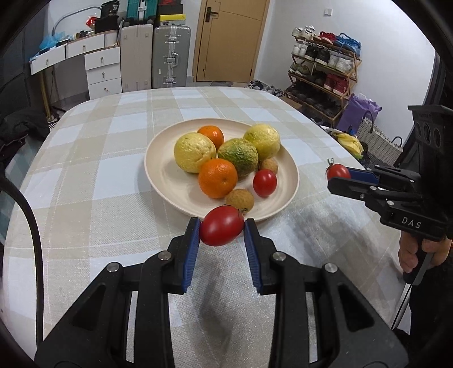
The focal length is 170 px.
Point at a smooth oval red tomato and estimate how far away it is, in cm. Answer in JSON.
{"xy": [220, 226], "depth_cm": 10.9}
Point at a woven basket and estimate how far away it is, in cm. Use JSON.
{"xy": [367, 127], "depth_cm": 78.0}
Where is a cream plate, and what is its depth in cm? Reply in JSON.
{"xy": [177, 185], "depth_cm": 19.3}
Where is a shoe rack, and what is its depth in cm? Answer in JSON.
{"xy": [351, 77], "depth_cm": 106.0}
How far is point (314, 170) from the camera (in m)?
0.27
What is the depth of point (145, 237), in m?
0.15
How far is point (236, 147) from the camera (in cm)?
19.3
